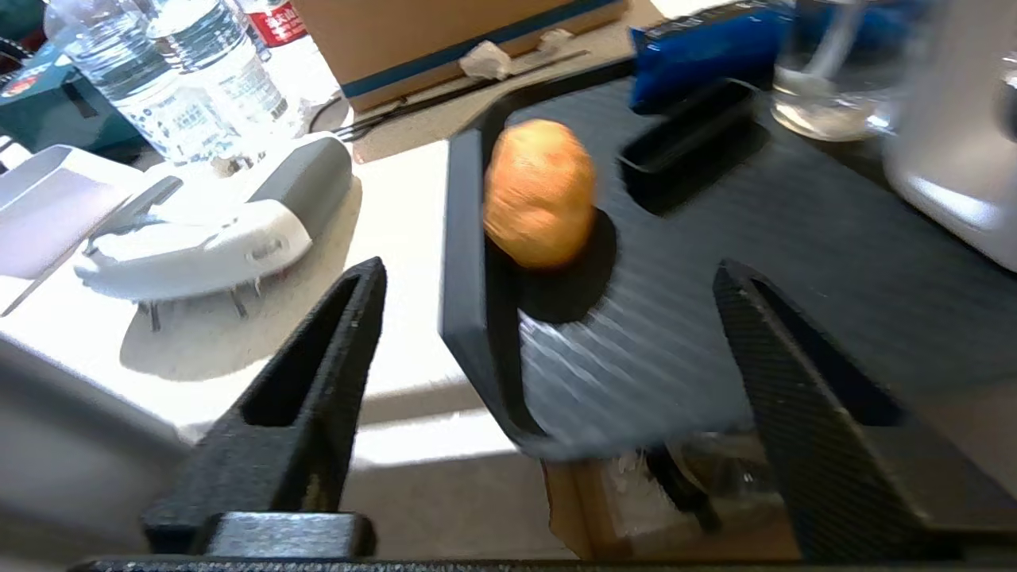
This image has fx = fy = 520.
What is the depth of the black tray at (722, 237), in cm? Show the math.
Physical span: about 24.6 cm
Edge pixels: (443, 291), (905, 203)
Span in pixels = sqrt((905 - 443)^2 + (291 - 203)^2) = 470 px
Depth = focal length * physical span / span in pixels = 520 * 24.6 / 470 = 27.2 cm
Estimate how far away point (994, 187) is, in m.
0.216
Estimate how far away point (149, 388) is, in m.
0.346
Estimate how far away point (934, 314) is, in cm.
22.3
